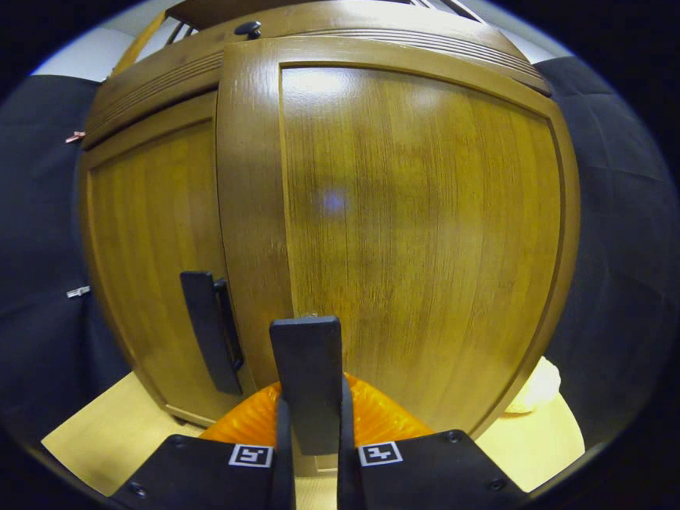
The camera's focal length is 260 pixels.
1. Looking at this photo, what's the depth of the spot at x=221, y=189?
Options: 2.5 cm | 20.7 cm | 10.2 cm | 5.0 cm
10.2 cm
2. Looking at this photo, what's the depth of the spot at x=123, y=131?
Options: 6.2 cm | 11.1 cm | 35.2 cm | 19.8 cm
11.1 cm
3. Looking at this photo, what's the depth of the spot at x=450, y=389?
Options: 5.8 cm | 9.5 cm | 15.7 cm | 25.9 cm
15.7 cm
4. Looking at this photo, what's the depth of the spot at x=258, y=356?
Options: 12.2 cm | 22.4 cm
12.2 cm
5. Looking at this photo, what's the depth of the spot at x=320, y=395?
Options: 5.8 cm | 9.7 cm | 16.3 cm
9.7 cm
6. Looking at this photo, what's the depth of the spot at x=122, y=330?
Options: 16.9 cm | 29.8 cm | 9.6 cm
16.9 cm
